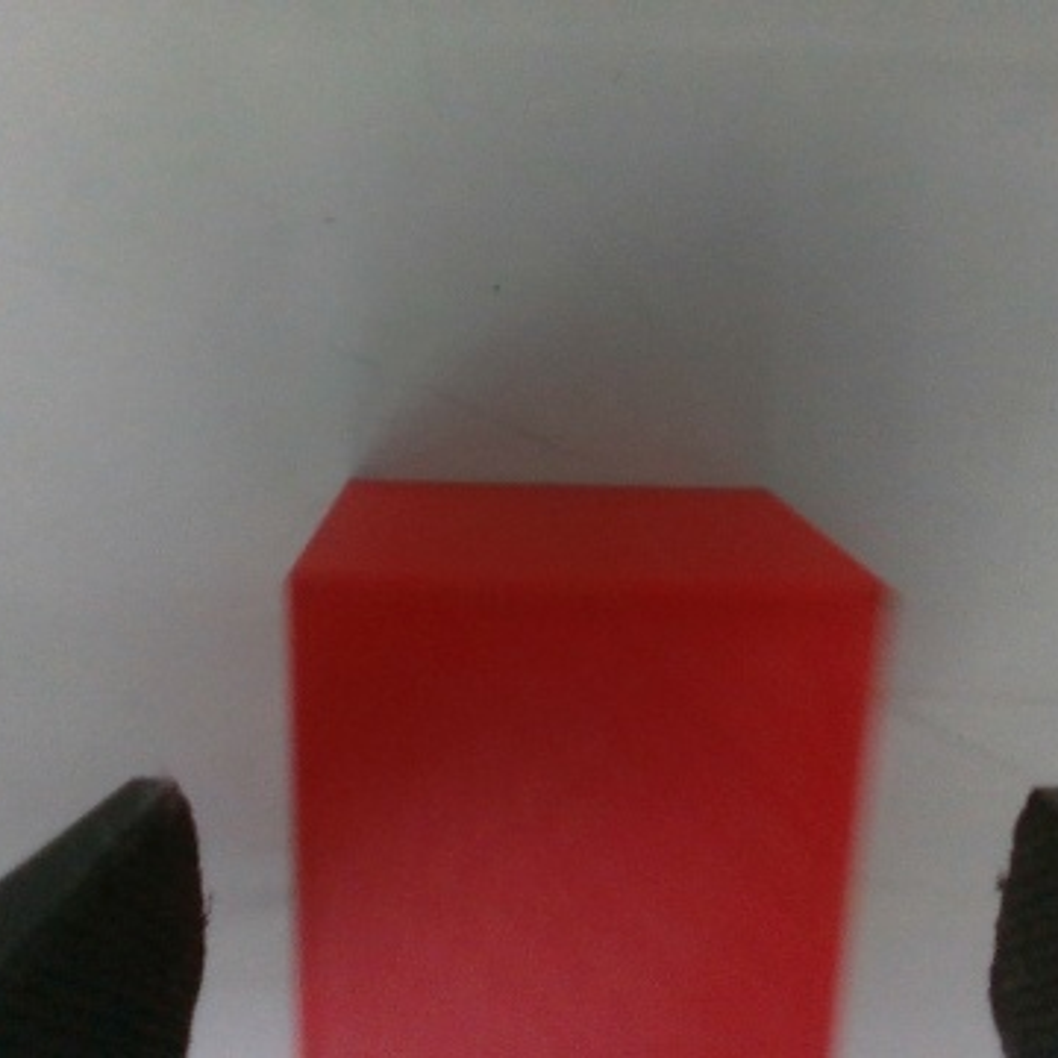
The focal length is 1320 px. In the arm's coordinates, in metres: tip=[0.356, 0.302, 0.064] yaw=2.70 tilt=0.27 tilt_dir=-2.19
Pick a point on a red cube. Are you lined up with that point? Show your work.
Red cube: pixel (583, 747)
Spot straight below the gripper: (585, 894)
Error right in the image ≈ -0.002 m
Error up in the image ≈ 0.016 m
Image right, in the arm's axes = (cos(yaw), sin(yaw)) = (cos(2.70), sin(2.70)) = (-0.904, 0.427)
Image up, in the arm's axes = (-sin(yaw), cos(yaw)) = (-0.427, -0.904)
Move = error right * image right + error up * image up = -0.002 * (-0.904, 0.427) + 0.016 * (-0.427, -0.904) = (-0.005, -0.015) m
Target = tip + move = (0.356, 0.302) + (-0.005, -0.015) = (0.351, 0.287) m
Length of the move = sqrt((-0.005)^2 + (-0.015)^2) = 0.016 m
Lined up (within 0.02 m)? 0.016 < 0.02, so yes
